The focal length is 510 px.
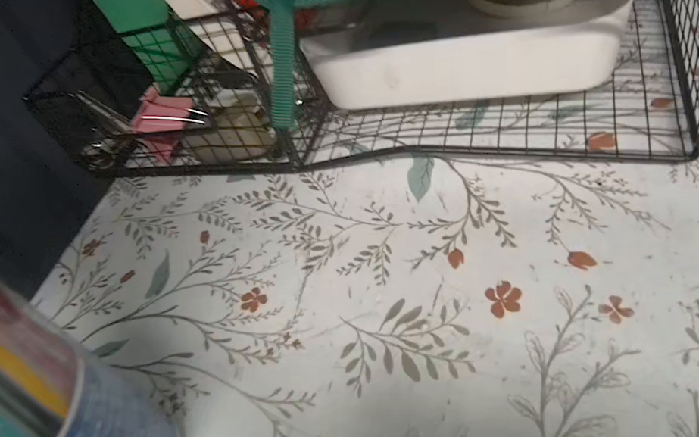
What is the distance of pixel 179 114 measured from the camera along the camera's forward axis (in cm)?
36.6

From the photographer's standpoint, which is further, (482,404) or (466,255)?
(466,255)

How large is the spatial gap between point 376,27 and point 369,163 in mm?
76

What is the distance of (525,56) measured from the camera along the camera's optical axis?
0.26 metres

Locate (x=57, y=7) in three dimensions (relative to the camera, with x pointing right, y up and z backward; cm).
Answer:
(-22.9, 15.6, -39.7)

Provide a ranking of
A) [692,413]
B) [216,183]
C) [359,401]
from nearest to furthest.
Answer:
[692,413] < [359,401] < [216,183]

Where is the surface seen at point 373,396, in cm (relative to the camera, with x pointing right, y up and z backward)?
(1.1, -7.1, -22.1)

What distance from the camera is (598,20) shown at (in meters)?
0.24

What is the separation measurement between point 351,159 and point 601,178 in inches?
5.47

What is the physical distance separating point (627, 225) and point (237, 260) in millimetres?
204

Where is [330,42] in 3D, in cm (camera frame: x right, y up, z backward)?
(-1.1, 9.8, -29.9)

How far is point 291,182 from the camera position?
0.33m

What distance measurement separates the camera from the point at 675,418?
18.2 cm

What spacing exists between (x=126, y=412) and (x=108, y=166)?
239 mm

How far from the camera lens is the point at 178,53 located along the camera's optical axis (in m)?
0.38

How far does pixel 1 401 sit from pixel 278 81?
16.3 centimetres

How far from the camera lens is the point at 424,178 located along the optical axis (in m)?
0.29

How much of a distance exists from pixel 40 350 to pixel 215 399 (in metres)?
0.09

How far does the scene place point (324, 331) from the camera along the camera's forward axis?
0.819 ft

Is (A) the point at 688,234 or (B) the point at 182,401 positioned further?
(B) the point at 182,401

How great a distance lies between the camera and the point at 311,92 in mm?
344

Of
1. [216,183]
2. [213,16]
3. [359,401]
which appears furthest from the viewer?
[216,183]

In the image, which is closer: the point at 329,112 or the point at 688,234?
the point at 688,234
